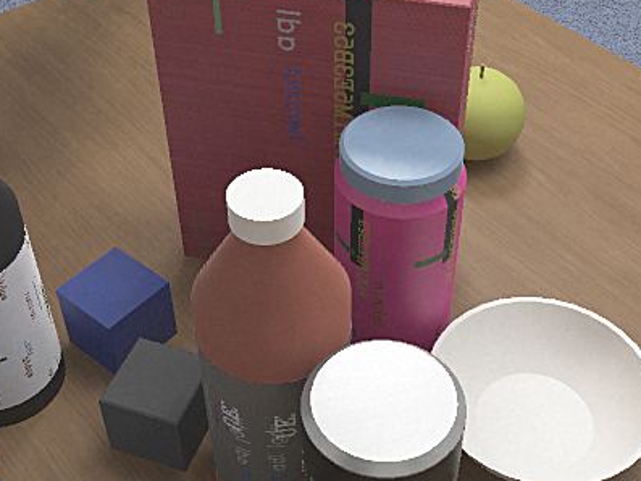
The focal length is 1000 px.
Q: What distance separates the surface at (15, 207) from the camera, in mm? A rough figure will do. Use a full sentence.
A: Looking through the camera, the surface at (15, 207) is about 473 mm away.
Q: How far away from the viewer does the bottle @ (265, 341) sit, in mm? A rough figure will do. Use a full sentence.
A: The camera's distance to the bottle @ (265, 341) comes out to 400 mm.
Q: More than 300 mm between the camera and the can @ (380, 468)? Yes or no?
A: yes
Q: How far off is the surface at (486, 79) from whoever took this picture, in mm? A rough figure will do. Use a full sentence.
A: The surface at (486, 79) is at a depth of 651 mm.
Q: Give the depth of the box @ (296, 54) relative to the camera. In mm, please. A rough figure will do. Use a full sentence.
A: The camera is separated from the box @ (296, 54) by 495 mm.
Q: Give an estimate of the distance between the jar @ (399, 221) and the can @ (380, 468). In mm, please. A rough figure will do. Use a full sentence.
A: The estimated distance from the can @ (380, 468) to the jar @ (399, 221) is 133 mm.
